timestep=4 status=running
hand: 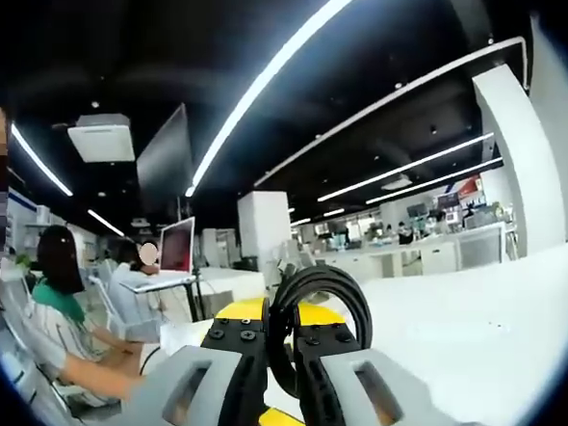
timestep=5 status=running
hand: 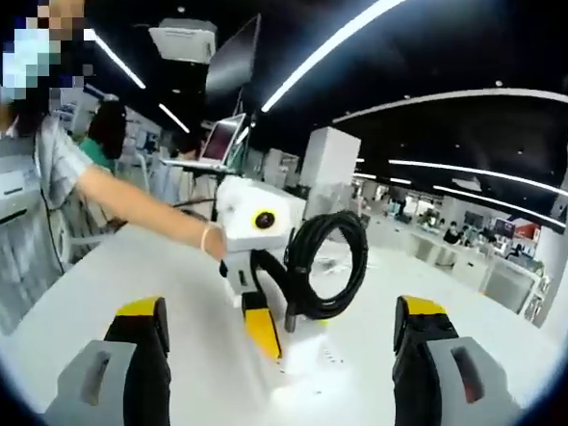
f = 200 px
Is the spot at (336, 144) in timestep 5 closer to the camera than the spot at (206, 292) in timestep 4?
no
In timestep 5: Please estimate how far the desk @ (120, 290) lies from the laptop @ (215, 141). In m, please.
0.86
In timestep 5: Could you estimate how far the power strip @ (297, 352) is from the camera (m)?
0.14
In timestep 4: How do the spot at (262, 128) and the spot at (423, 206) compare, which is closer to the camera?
spot at (262, 128)
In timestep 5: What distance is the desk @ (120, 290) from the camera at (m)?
0.20
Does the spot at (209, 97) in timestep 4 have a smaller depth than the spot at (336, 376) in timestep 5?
no
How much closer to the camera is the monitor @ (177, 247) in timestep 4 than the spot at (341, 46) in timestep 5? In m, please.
1.09
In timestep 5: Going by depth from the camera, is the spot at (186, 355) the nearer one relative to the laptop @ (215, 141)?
yes
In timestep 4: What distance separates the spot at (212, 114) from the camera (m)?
2.43
